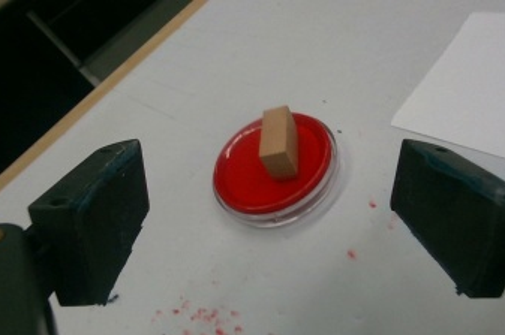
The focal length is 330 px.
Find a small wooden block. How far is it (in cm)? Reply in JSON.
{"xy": [277, 141], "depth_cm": 17.1}
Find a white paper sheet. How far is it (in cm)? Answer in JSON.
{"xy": [487, 102], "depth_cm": 17.6}
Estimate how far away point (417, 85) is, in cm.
20.3
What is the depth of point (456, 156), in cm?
9.0
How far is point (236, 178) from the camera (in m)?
0.202
